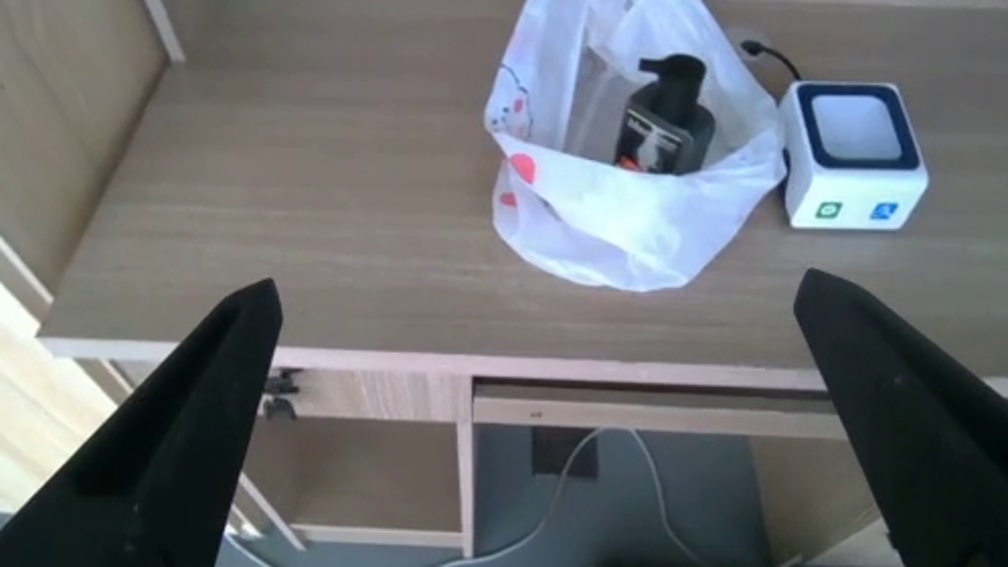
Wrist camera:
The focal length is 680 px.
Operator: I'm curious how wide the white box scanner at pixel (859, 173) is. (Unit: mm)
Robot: 95mm
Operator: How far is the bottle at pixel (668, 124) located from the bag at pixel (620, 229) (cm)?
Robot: 8.6cm
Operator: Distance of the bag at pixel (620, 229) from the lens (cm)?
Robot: 45.9cm
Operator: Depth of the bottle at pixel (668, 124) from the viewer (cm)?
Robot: 47.2cm
